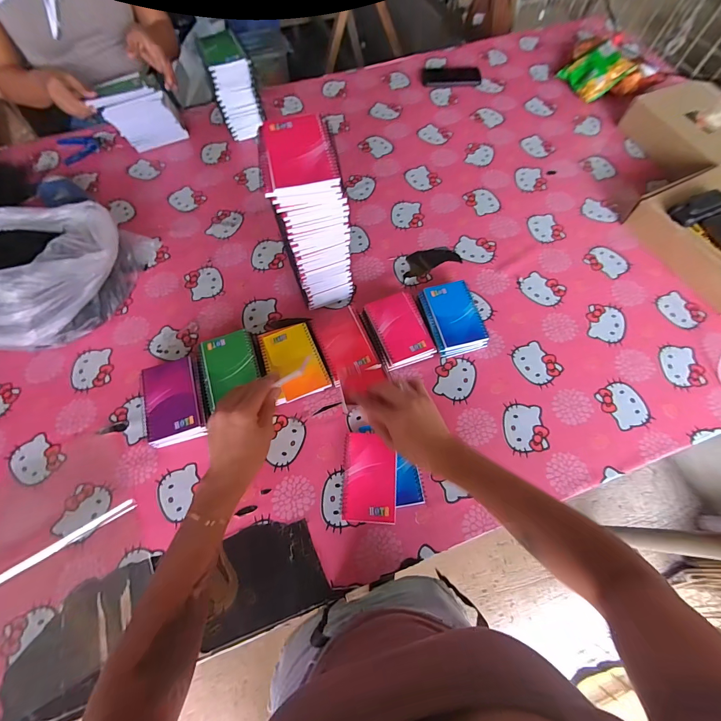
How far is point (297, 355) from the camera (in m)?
0.580
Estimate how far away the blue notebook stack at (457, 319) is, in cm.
63.7
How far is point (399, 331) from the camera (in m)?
0.610
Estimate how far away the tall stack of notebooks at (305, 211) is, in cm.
56.3
